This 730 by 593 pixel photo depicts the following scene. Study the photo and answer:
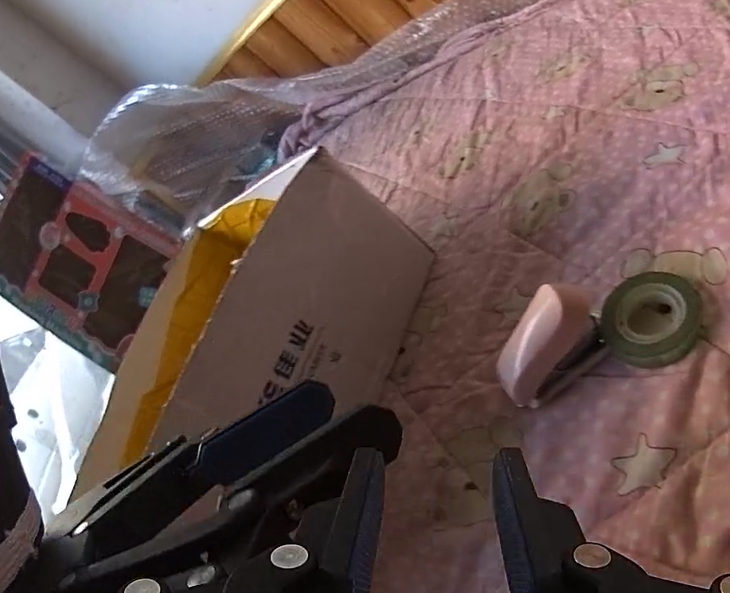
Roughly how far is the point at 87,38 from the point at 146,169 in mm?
343

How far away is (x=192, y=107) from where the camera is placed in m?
0.804

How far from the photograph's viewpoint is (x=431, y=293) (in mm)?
341

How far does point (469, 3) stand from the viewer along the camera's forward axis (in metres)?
0.525

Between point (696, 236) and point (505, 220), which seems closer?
point (696, 236)

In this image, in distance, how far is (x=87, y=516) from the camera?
0.140 metres

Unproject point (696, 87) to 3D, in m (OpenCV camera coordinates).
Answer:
(0.216, -0.148, 0.254)

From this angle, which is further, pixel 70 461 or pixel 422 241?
pixel 70 461

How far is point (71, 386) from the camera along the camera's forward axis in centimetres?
100.6

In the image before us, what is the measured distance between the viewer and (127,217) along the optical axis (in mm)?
888

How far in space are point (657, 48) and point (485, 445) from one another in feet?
1.100

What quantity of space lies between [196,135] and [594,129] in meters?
0.777

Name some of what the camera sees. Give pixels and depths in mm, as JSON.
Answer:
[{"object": "box", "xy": [294, 317], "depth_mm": 280}, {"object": "stapler", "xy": [535, 341], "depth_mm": 206}, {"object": "colourful toy carton", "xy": [69, 262], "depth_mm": 872}]

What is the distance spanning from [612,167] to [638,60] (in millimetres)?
129

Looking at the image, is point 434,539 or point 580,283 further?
point 580,283

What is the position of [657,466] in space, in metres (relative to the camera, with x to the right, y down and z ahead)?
(0.115, 0.067, 0.161)

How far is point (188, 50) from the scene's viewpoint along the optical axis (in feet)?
2.605

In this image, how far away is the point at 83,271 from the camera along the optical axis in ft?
2.881
